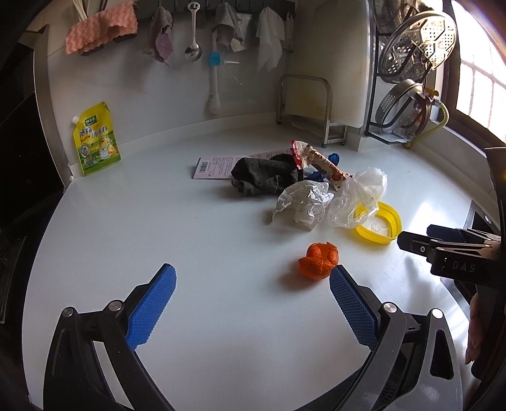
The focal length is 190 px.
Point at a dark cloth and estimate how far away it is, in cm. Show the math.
Pixel: (255, 176)
Opposite edges: (234, 179), (302, 172)
Span in the image = sqrt((302 - 234)^2 + (179 - 172)^2) = 68 px
Actual span ≈ 10.1 cm
Distance = focal length * actual span / span in the image = 190 * 10.1 / 68 = 28.2 cm
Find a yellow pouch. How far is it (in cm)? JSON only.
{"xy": [95, 159], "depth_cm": 37.5}
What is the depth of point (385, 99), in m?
0.31
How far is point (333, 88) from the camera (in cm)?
33.9
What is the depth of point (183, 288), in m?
0.17
